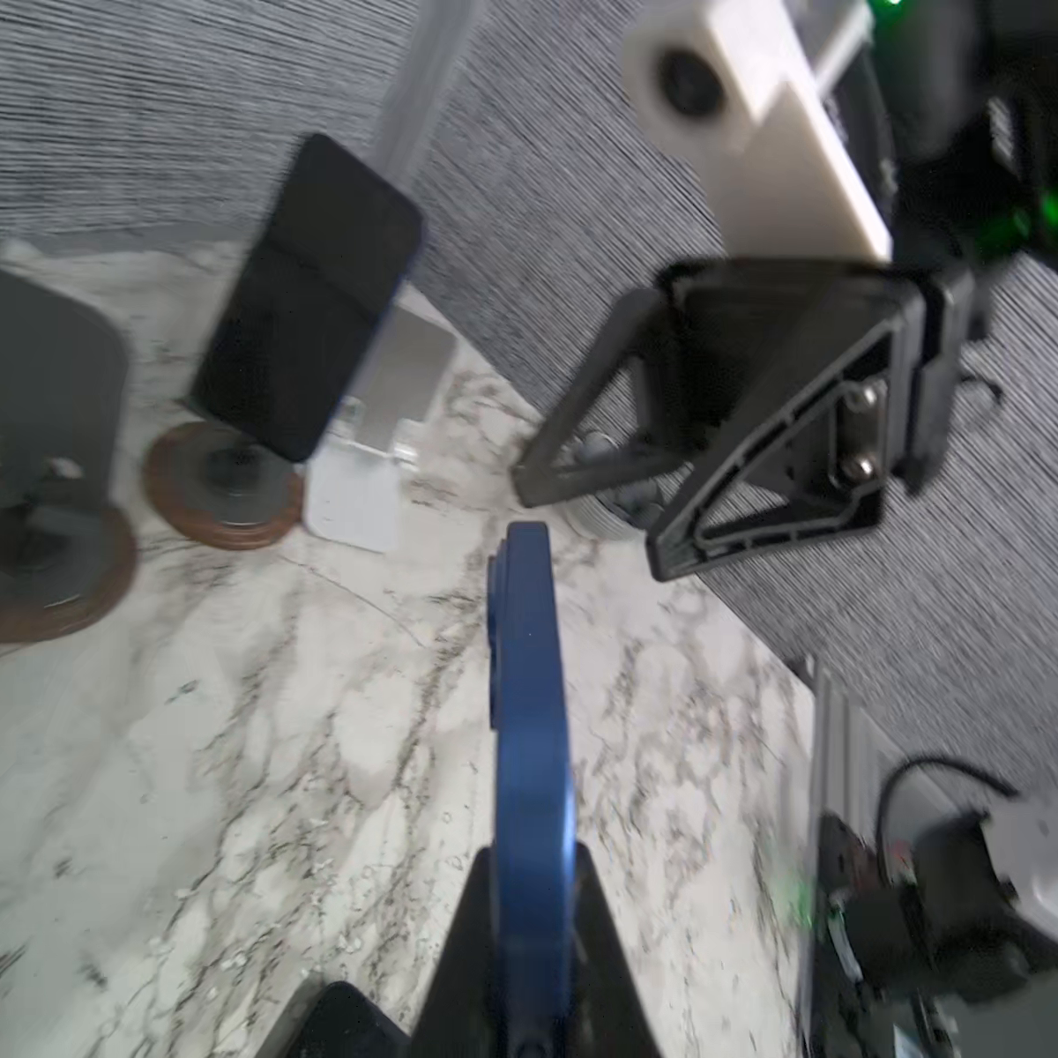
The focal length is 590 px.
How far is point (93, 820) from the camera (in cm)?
25.1
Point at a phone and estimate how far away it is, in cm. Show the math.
Location: (333, 255)
Opposite edges: (245, 433), (372, 170)
Size in pixels = sqrt((372 - 245)^2 + (433 - 170)^2) = 292 px
Real size: about 14.4 cm
Depth = focal length * real size / size in pixels = 590 * 14.4 / 292 = 29.1 cm
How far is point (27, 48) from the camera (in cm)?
36.0
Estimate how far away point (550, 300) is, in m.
0.669
